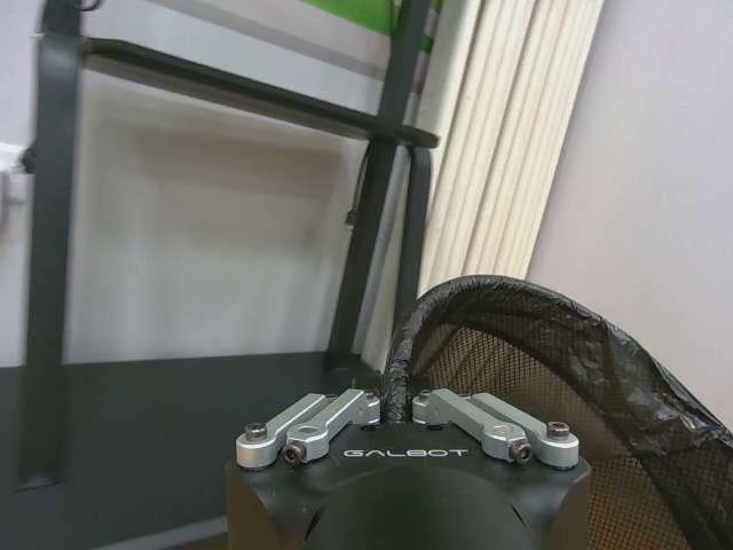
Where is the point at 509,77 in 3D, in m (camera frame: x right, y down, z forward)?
(0.287, -0.415, 0.916)

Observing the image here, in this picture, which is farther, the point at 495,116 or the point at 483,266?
the point at 483,266

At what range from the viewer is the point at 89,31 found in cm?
67.9

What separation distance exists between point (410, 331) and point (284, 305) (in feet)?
2.635

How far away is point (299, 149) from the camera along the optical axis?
2.944ft

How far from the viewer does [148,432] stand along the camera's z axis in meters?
0.648

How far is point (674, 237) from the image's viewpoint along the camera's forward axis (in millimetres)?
880

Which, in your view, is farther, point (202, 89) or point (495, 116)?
point (495, 116)

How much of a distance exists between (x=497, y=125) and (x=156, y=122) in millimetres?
658

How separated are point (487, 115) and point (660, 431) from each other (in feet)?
2.538

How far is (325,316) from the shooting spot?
3.470 feet

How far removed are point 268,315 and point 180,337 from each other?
18.3 cm

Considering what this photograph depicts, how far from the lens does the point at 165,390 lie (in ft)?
2.480

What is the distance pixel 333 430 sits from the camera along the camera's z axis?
0.159 metres

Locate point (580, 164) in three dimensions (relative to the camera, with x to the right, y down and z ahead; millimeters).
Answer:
(495, -272, 1051)

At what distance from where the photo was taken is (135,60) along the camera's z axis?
47.2 cm

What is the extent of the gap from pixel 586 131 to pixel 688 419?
3.077 ft

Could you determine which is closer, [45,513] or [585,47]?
[45,513]

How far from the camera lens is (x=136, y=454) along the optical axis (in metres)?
0.602

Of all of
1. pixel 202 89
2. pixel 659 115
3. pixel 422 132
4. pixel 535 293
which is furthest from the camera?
pixel 659 115

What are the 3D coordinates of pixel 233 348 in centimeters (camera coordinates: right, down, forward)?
(-28.9, 14.6, 96.2)

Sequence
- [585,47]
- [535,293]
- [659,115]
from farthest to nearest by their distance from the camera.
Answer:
[585,47] > [659,115] > [535,293]

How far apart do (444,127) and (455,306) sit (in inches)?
27.70
